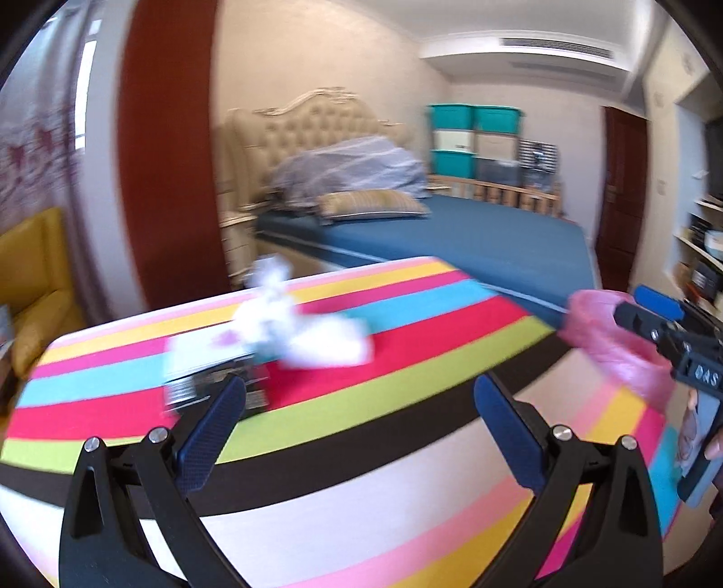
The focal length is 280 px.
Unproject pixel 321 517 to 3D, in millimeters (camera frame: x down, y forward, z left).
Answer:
(144, 141, 27)

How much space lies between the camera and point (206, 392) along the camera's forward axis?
18.9 cm

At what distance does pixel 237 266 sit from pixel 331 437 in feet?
5.133

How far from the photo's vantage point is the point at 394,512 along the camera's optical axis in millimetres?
144

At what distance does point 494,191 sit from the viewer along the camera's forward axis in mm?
2828

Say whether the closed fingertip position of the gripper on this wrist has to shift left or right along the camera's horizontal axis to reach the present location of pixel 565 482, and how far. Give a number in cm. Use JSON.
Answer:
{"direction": "right", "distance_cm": 4.9}

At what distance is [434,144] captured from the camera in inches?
125.26

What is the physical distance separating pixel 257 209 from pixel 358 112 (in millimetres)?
1326

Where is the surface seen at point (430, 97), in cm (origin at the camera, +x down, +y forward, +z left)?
(-271.2, 297.1, -91.7)

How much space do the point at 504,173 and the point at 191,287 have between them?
3.213 metres

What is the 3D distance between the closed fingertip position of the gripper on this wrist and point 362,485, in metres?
0.102

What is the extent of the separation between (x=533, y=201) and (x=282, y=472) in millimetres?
3295

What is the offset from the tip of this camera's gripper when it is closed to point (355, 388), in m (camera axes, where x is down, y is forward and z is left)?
(0.049, 0.120, 0.006)

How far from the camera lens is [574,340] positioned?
0.293 m

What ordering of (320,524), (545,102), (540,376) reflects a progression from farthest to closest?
(545,102) > (540,376) > (320,524)

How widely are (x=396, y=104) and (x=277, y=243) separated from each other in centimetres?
225.3

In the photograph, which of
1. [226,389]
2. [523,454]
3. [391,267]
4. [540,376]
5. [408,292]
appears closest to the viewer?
[523,454]

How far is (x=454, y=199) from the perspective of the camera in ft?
6.986

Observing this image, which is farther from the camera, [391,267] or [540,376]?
[391,267]

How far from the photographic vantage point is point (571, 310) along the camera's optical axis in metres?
0.321

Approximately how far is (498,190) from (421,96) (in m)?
1.571

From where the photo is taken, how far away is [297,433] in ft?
0.672

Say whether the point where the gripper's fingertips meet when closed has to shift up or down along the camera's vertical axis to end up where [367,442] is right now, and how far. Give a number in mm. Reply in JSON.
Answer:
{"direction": "down", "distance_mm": 77}

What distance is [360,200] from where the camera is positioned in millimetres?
1347

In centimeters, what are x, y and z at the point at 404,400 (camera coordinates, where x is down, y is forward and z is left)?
(9.1, 23.6, -3.8)

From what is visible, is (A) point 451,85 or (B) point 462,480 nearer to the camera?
(B) point 462,480

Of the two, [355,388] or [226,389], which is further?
[355,388]
